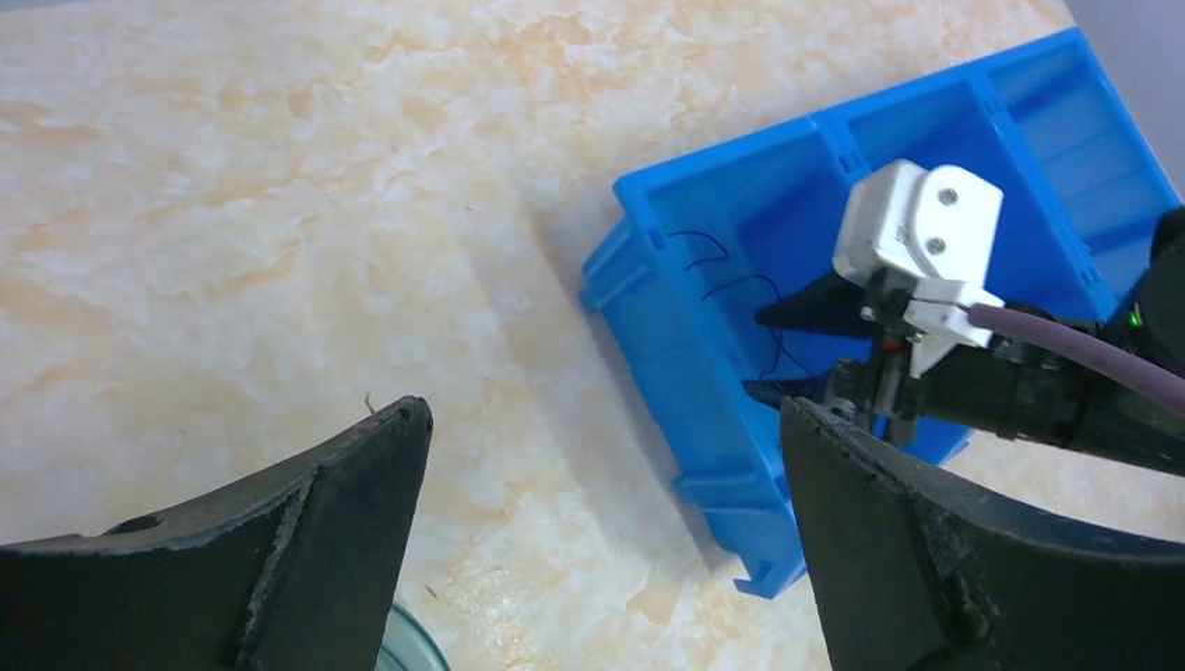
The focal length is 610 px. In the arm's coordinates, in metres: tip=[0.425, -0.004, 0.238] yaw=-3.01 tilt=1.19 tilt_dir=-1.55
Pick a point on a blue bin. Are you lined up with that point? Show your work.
Blue bin: at (717, 245)
Going straight down, the gripper lands at: (498, 477)
Error right in the image ≈ 0.147 m
Error up in the image ≈ 0.166 m
Image right, in the arm's axes = (cos(yaw), sin(yaw)) = (cos(-3.01), sin(-3.01)) = (-0.991, -0.131)
Image up, in the arm's axes = (-sin(yaw), cos(yaw)) = (0.131, -0.991)
Move = error right * image right + error up * image up = 0.147 * (-0.991, -0.131) + 0.166 * (0.131, -0.991) = (-0.124, -0.184) m
New position = tip + move = (0.425, -0.004) + (-0.124, -0.184) = (0.301, -0.188) m
Distance to move = sqrt((-0.124)^2 + (-0.184)^2) = 0.222 m
Lined up (within 0.02 m)? 0.222 >= 0.02, so no
